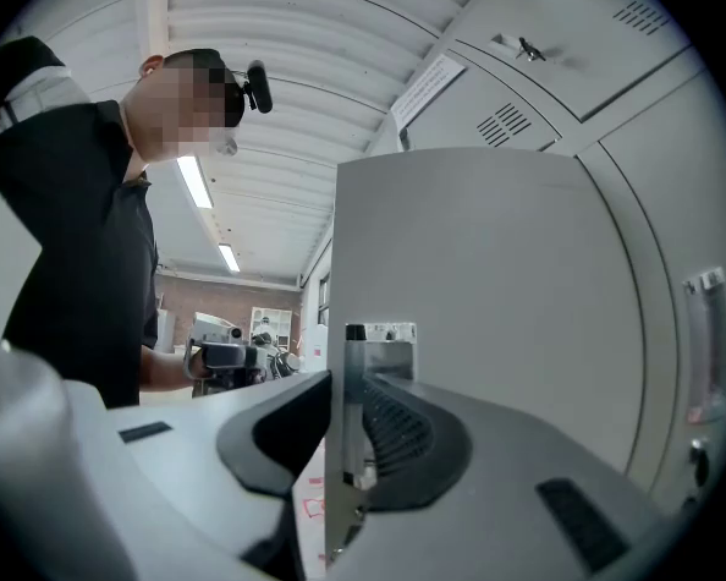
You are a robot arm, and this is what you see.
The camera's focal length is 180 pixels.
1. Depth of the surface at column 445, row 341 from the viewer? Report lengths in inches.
4.2 inches
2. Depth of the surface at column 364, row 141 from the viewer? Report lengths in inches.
58.4 inches
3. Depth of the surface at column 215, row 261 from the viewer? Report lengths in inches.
139.8 inches
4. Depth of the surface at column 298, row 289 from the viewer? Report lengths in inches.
191.6 inches
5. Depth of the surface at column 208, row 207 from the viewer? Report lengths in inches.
61.9 inches
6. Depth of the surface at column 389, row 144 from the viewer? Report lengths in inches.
53.0 inches
